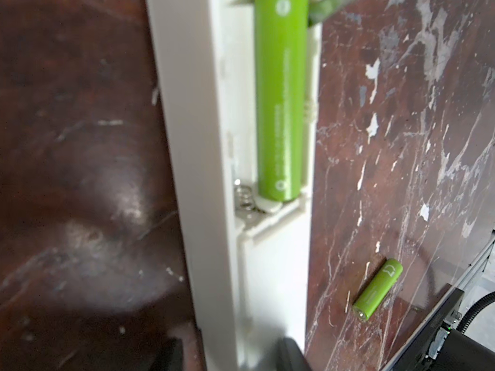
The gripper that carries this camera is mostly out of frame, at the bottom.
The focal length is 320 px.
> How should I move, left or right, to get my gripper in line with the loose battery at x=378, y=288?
My answer: right.
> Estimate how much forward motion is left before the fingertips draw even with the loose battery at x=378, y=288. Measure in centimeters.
8.2 centimeters.
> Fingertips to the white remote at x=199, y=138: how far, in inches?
2.5 inches in a straight line.
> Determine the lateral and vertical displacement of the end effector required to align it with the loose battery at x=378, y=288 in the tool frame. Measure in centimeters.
The gripper should go 9.2 centimeters to the right and 5.7 centimeters down.
